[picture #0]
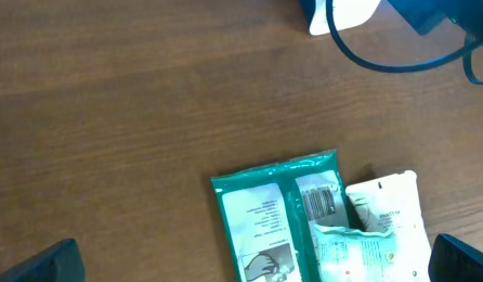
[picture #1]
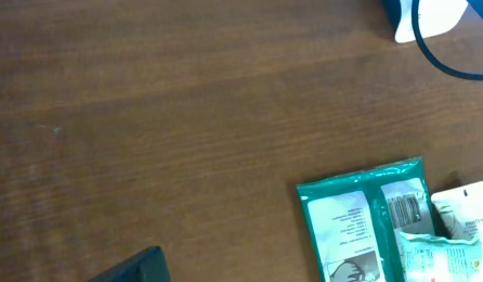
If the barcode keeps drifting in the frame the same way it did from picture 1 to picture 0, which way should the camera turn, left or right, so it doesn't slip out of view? left
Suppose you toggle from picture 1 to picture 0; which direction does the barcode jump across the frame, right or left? left
